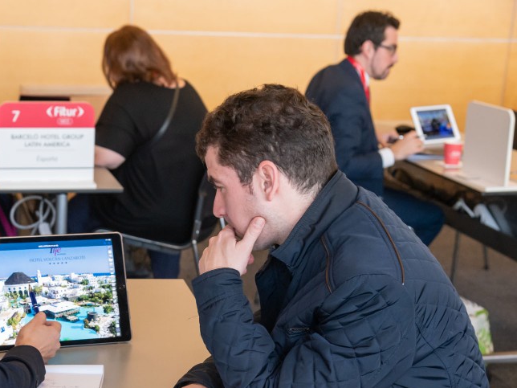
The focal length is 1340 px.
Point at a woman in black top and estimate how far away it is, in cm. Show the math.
Pixel: (143, 151)
Opposite edges: (140, 28), (155, 276)
Apparent size = √((155 − 140)² + (276 − 28)²) = 248 px
Actual size ≈ 82.6 cm
Depth = focal length × actual size / apparent size = 1340 × 82.6 / 248 = 446.3 cm
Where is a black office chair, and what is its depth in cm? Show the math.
Pixel: (197, 226)
Opposite edges: (152, 250), (215, 195)
Apparent size = √((215 − 152)² + (250 − 195)²) = 84 px
Actual size ≈ 27.9 cm
Depth = focal length × actual size / apparent size = 1340 × 27.9 / 84 = 445.1 cm
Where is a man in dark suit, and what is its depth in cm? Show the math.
Pixel: (358, 120)
Opposite edges: (350, 24), (425, 244)
Apparent size = √((425 − 350)² + (244 − 24)²) = 232 px
Actual size ≈ 80.8 cm
Depth = focal length × actual size / apparent size = 1340 × 80.8 / 232 = 466.7 cm
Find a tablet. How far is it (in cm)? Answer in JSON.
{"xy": [51, 287], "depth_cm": 303.2}
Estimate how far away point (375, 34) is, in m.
4.707
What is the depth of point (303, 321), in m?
2.688
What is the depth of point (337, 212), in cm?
271.0
